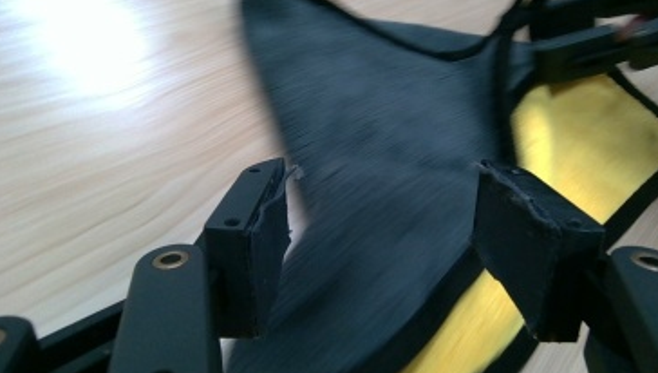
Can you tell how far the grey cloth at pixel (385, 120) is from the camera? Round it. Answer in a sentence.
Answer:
The grey cloth at pixel (385, 120) is at a depth of 21 centimeters.
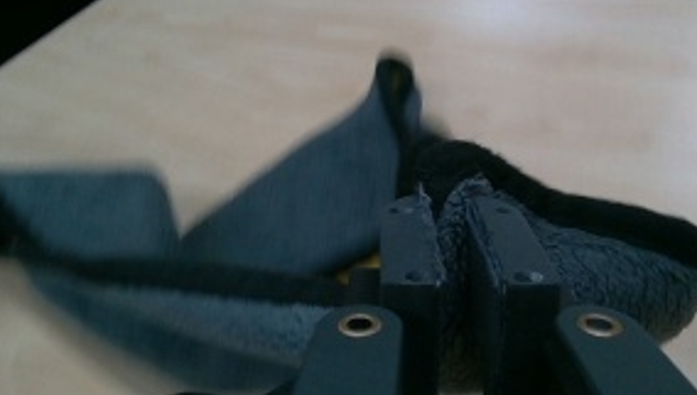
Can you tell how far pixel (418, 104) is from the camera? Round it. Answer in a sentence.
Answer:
Pixel (418, 104) is at a depth of 30 centimeters.
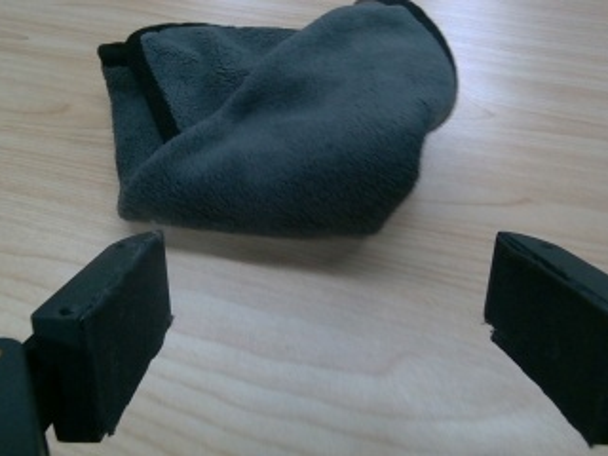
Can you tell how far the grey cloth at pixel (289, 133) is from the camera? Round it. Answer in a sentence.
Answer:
The grey cloth at pixel (289, 133) is at a depth of 18 centimeters.
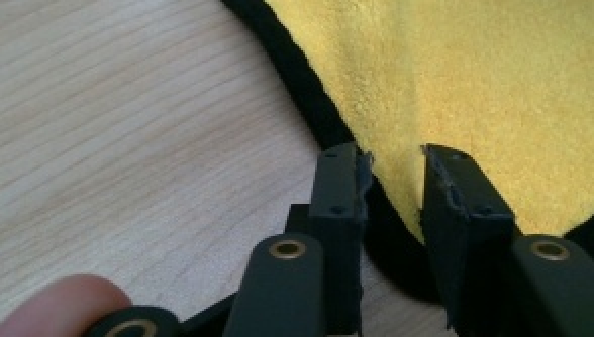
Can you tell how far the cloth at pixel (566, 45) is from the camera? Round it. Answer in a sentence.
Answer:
The cloth at pixel (566, 45) is at a depth of 14 centimeters.
